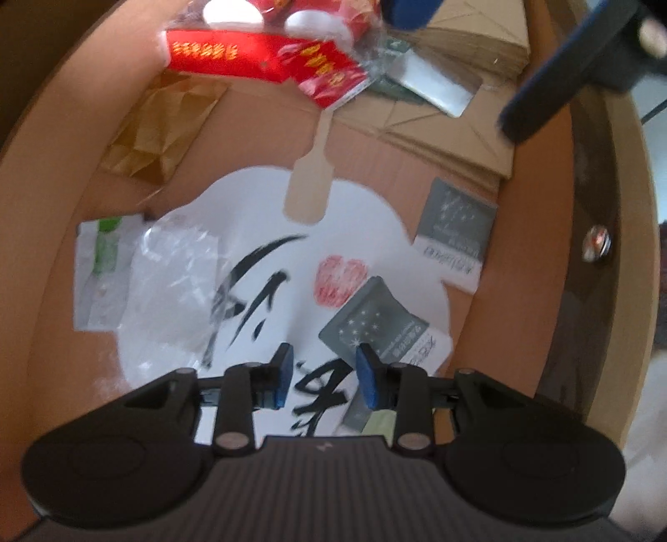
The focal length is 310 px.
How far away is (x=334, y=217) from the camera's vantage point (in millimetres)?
179

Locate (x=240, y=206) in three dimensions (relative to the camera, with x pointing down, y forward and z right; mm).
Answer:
(-41, 177, -50)

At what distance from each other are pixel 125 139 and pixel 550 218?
273 millimetres

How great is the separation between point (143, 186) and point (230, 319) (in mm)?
111

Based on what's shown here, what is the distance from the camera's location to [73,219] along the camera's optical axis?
0.573 feet

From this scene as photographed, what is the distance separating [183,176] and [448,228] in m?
0.173

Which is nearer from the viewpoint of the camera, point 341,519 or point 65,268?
point 341,519

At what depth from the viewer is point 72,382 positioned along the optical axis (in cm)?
15.7

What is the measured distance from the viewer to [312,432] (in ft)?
0.529

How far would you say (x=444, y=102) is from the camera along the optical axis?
0.610 feet

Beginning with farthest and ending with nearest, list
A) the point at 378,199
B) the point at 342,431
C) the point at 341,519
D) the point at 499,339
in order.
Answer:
1. the point at 378,199
2. the point at 342,431
3. the point at 499,339
4. the point at 341,519

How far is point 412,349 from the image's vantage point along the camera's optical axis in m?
0.167

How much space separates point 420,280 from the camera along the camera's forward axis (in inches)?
6.90

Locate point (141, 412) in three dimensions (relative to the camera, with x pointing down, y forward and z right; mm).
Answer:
(34, 61, -45)

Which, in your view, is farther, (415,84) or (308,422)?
(415,84)

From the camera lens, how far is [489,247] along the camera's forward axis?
0.581 feet

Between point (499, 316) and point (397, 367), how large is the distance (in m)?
0.069

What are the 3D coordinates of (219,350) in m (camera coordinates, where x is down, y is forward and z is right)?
(0.043, 0.166, -0.060)

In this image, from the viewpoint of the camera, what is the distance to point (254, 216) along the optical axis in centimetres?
17.7

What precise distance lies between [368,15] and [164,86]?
16.4 cm

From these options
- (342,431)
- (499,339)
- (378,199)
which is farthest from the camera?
(378,199)

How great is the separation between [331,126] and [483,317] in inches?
5.93
